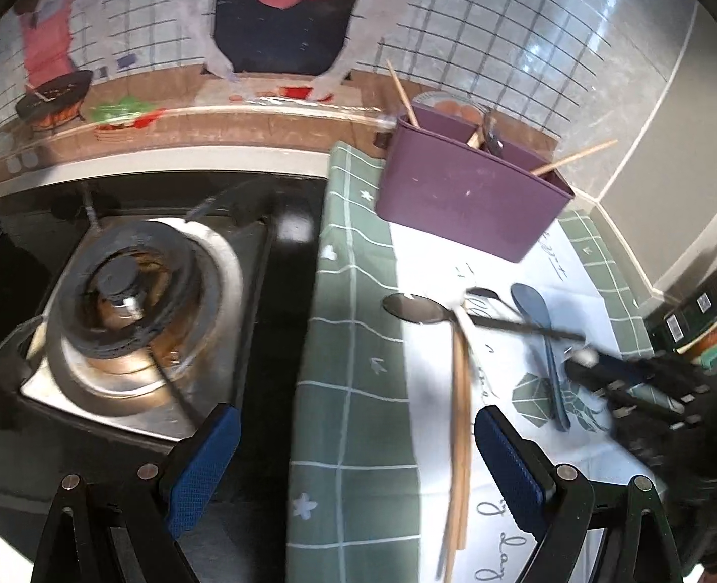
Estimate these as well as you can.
- Quick one: depth of the stove at <128, 300>?
- ~163 mm
- Quick one: depth of the surface at <209, 92>?
- ~299 mm
- Checking: how far is the stove at <128, 300> from the surface at <213, 460>?
- ~144 mm
- please estimate depth for the surface at <394, 133>
- ~246 mm
- Please determine how far apart the surface at <172, 476> and the surface at <499, 458> are.
- ~98 mm
- Depth reading at the surface at <551, 187>?
- ~235 mm
